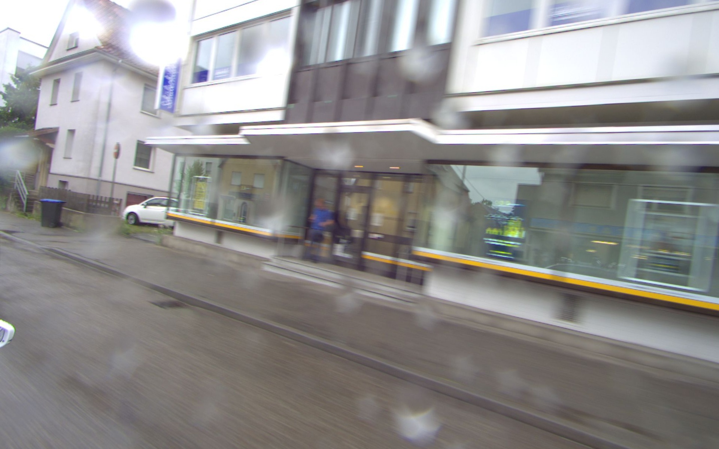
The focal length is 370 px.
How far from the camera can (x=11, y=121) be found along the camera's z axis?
74.4 ft

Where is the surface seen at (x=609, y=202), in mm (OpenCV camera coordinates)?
(4631, -575, 6878)

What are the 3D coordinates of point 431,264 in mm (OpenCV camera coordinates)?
(1418, 578, 7464)

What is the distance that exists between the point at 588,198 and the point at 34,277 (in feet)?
33.6

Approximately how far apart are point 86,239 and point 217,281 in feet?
26.8

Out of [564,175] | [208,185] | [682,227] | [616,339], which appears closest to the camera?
[682,227]

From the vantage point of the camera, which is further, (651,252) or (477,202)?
(477,202)

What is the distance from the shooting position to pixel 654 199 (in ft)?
21.3

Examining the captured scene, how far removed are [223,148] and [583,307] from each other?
9.67 m

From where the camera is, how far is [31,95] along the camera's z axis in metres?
23.3

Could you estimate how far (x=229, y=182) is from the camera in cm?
1248

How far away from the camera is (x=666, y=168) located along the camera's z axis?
5.47m

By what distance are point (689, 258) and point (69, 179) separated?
23.7m

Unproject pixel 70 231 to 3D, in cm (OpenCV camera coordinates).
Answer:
(-1141, -12, 1448)

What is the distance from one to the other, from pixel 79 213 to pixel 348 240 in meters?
11.1

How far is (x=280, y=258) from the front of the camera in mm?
10185

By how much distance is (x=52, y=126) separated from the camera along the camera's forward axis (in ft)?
67.2

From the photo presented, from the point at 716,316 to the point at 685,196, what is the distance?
219 centimetres

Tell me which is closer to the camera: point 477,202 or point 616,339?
point 616,339

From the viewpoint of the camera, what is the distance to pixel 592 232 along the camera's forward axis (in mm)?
6992

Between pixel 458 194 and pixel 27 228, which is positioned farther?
pixel 27 228

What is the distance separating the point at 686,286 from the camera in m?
6.21

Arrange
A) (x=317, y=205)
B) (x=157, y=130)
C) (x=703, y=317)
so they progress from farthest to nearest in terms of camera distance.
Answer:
(x=157, y=130)
(x=317, y=205)
(x=703, y=317)
